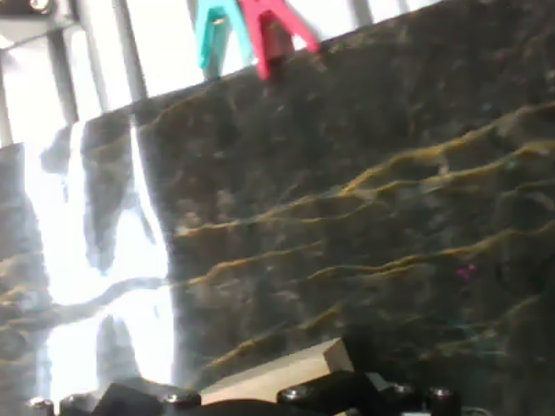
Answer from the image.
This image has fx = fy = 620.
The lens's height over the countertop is 294 mm.
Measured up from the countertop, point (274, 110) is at 0 mm.
